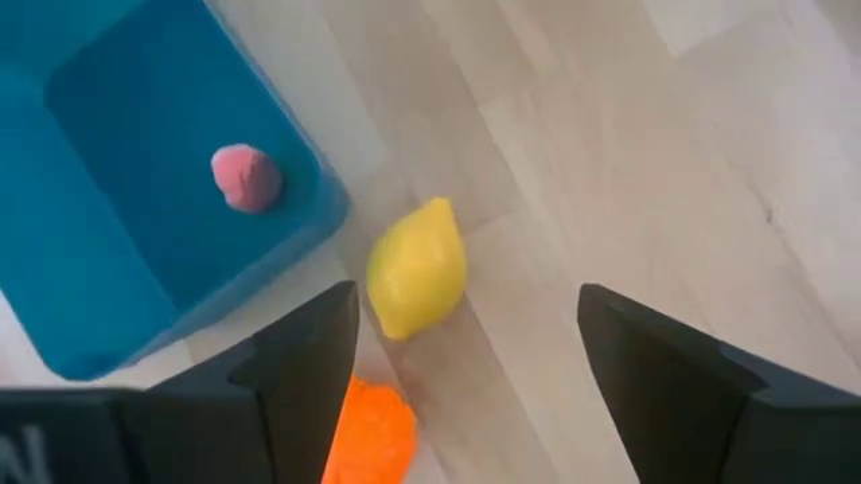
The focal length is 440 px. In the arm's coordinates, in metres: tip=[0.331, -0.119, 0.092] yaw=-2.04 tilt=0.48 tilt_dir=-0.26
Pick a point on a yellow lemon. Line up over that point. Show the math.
Yellow lemon: pixel (417, 266)
Going straight down, the gripper lands at: (472, 304)
Error right in the picture: about -0.022 m
Error up in the picture: about 0.016 m
Picture right, in the arm's axes = (cos(yaw), sin(yaw)) = (cos(-2.04), sin(-2.04)) = (-0.452, -0.892)
Picture up, in the arm's axes = (-sin(yaw), cos(yaw)) = (0.892, -0.452)
Move = error right * picture right + error up * picture up = -0.022 * (-0.452, -0.892) + 0.016 * (0.892, -0.452) = (0.024, 0.012) m
Goal = tip + move = (0.331, -0.119) + (0.024, 0.012) = (0.355, -0.107) m
Length of the move = sqrt(0.024^2 + 0.012^2) = 0.027 m
Already lined up (within 0.02 m)? 0.027 >= 0.02, so no
